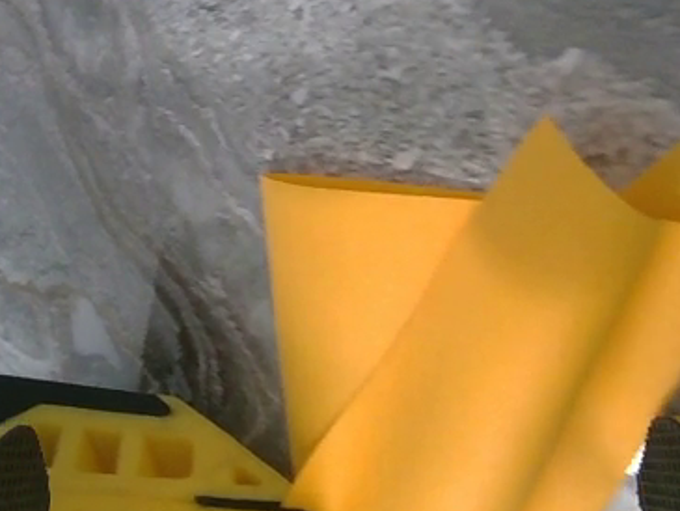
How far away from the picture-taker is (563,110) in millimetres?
92

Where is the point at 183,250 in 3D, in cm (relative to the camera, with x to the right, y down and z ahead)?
(-3.3, -0.1, 15.5)

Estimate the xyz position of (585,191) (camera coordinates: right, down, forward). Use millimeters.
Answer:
(29, -8, 87)

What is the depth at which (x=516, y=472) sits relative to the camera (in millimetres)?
99

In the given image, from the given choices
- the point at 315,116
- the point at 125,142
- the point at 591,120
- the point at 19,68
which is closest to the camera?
the point at 591,120

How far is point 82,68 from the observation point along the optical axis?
16.0 cm

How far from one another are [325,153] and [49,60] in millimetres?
87

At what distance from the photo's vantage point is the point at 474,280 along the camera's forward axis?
3.87 inches

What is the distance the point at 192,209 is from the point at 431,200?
0.197 feet

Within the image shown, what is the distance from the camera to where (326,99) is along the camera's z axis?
11.7 centimetres

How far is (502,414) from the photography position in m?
0.10

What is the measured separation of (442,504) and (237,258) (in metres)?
0.06

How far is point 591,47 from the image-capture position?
0.287ft

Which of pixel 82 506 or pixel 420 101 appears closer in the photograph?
pixel 420 101

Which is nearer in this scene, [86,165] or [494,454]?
[494,454]

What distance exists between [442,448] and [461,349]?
1.4 cm

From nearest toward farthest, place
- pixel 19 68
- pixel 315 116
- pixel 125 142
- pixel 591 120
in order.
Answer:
pixel 591 120 → pixel 315 116 → pixel 125 142 → pixel 19 68

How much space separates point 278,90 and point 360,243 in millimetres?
30

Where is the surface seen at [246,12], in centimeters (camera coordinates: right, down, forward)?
(-1.6, -4.2, 12.3)

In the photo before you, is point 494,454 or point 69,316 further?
point 69,316

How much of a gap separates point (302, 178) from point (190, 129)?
3.1cm

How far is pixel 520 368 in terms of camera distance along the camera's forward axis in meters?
0.09

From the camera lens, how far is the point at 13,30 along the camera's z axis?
0.575 feet
